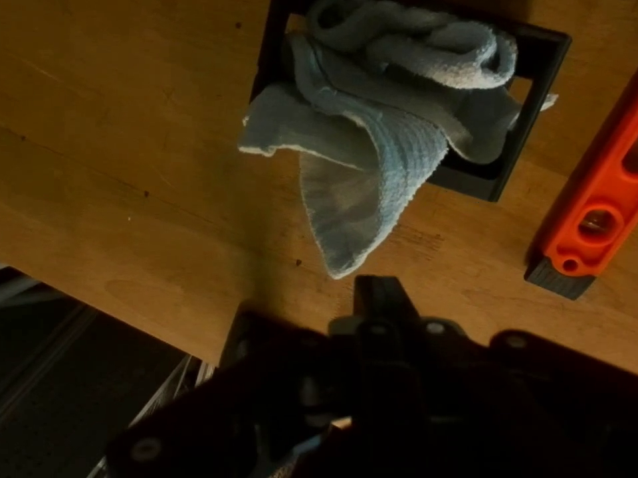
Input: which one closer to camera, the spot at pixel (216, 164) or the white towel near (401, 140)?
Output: The white towel near (401, 140)
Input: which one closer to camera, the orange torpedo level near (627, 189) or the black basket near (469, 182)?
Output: The black basket
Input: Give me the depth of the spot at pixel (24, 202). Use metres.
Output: About 0.477 metres
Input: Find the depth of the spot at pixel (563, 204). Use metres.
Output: About 0.365 metres
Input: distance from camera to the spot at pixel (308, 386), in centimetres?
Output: About 11.8 centimetres
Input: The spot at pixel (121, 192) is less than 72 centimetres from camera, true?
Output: Yep
